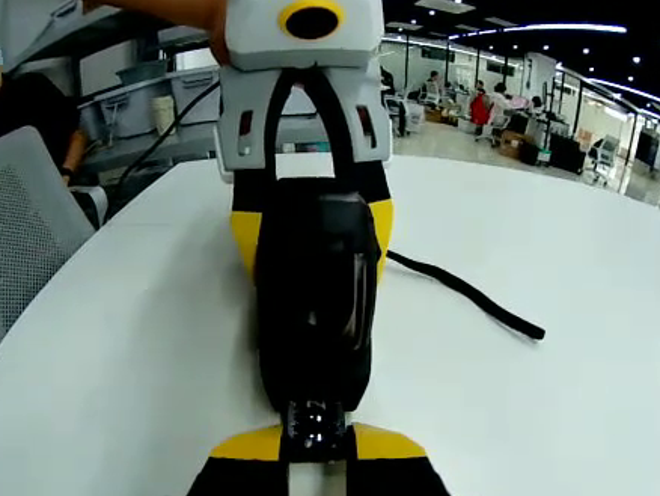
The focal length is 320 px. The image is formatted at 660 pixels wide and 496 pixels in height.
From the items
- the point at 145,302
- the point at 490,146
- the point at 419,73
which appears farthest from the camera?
the point at 419,73

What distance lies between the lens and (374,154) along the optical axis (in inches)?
6.66

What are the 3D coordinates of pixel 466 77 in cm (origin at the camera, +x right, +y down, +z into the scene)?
(256.6, -328.1, 503.8)

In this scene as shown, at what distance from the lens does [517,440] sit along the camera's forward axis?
113mm

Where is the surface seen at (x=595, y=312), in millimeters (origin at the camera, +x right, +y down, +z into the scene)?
(218, 46, 189)

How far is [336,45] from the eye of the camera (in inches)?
5.18

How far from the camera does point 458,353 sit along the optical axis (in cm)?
16.4

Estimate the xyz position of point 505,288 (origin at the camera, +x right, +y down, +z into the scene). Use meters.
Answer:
(0.134, 0.028, 0.216)

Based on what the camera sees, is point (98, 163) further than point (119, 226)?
Yes

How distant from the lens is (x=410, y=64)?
5.200m

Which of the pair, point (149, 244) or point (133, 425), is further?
point (149, 244)

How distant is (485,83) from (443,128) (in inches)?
55.62

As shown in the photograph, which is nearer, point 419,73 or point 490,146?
point 490,146

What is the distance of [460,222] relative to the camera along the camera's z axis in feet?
1.011

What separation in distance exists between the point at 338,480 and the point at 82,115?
5.379ft

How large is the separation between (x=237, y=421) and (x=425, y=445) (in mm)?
87

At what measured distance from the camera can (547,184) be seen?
47.5 cm

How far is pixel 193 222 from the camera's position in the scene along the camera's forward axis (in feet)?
0.977

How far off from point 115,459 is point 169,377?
5.6 centimetres

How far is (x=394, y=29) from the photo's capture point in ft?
16.173

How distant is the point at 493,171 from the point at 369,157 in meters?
0.423

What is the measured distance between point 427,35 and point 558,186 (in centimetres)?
613.6

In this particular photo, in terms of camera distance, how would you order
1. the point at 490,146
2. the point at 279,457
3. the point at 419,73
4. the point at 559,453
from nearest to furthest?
the point at 279,457 → the point at 559,453 → the point at 490,146 → the point at 419,73
